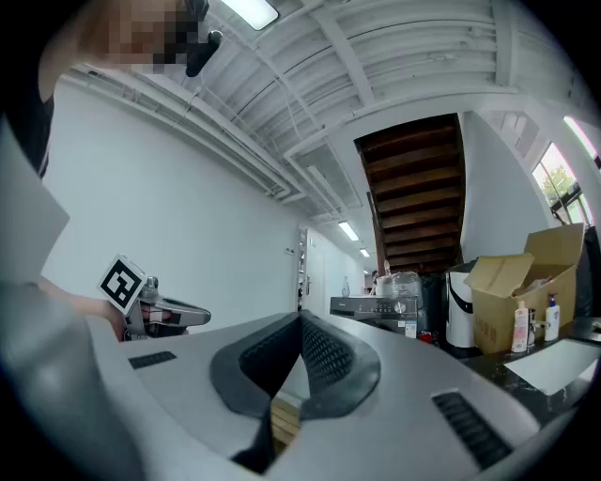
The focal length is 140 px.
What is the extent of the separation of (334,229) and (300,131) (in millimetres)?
2817

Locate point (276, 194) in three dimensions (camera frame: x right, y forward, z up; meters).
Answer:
(-0.380, 2.044, 0.688)

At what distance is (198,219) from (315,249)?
7.216ft

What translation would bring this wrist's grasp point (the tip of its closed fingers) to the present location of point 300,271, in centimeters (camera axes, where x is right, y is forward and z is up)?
(-2.7, 231.0, -48.2)

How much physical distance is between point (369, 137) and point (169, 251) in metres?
2.18

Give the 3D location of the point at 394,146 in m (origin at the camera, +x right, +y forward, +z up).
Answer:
(0.990, 1.190, 1.014)

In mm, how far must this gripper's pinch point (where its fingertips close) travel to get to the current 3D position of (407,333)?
687

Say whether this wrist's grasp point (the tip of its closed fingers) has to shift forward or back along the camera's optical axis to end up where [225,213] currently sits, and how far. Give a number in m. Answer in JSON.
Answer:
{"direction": "forward", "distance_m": 1.222}

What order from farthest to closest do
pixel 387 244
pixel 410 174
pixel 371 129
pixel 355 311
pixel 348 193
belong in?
pixel 348 193, pixel 387 244, pixel 410 174, pixel 371 129, pixel 355 311

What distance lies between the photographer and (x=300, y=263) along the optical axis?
2.47 metres

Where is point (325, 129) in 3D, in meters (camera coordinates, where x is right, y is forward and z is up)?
(0.236, 1.208, 1.129)

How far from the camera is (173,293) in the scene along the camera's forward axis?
83.8cm

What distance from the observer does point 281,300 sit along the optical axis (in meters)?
1.95

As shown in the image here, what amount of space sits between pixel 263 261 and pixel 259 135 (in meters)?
1.50

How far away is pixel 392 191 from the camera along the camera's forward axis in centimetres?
149.0

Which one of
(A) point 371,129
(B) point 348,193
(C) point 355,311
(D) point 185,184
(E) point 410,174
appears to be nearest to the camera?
(C) point 355,311

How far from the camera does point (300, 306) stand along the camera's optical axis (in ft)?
7.56

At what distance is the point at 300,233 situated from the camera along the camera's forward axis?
2.57 metres

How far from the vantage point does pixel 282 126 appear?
4.315ft

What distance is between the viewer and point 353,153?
1524 mm

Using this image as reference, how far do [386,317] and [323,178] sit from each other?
192.2cm

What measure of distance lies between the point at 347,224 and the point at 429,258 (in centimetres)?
183.9

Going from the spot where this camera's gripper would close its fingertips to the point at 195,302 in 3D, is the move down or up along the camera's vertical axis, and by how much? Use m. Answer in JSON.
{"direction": "down", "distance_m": 0.472}

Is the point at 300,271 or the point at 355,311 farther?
the point at 300,271

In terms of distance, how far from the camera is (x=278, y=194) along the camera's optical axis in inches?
81.56

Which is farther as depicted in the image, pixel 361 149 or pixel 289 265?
pixel 289 265

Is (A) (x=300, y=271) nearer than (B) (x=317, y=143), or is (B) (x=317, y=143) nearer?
(B) (x=317, y=143)
